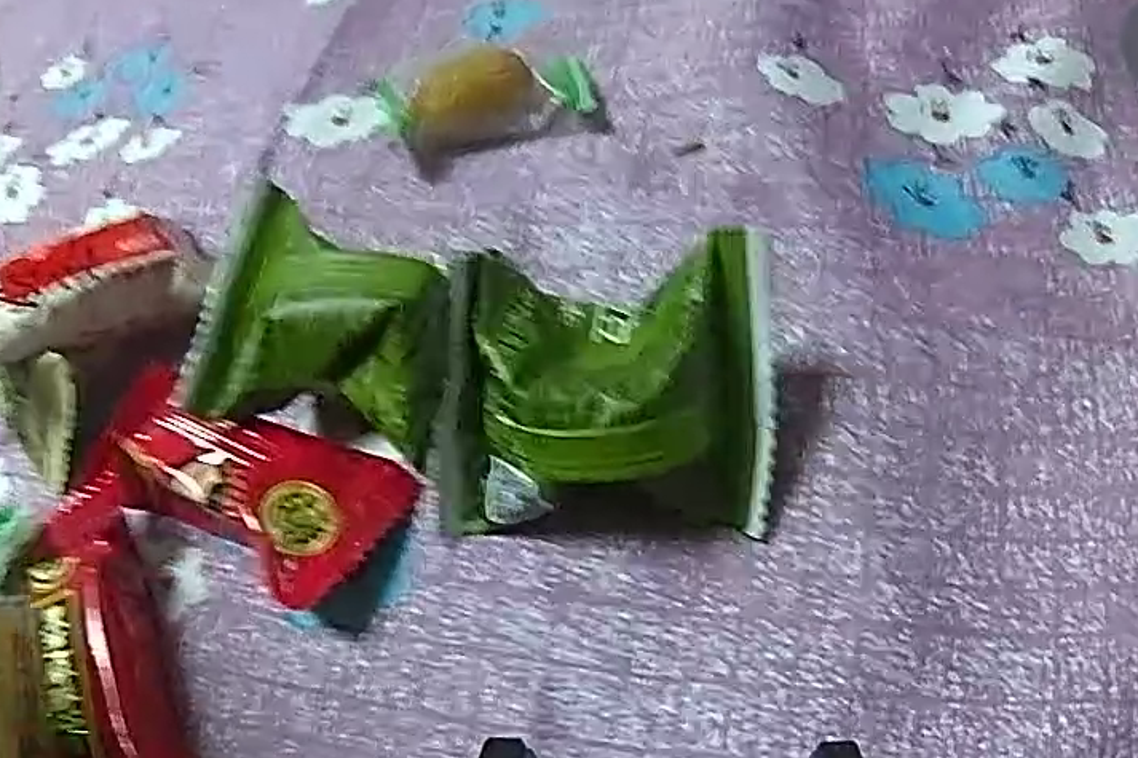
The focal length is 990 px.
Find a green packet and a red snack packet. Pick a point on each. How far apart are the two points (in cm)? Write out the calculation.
Green packet: at (659, 394), depth ≈ 14.9 cm
Red snack packet: at (313, 503), depth ≈ 16.8 cm
Offset across the image ≈ 6.4 cm
Depth offset = 16.8 - 14.9 = 1.9 cm
Distance = sqrt(offset across the image^2 + depth offset^2) = sqrt(6.4^2 + 1.9^2) = 6.7 cm
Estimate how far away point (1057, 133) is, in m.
0.21
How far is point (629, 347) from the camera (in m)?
0.16
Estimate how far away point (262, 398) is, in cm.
17.0
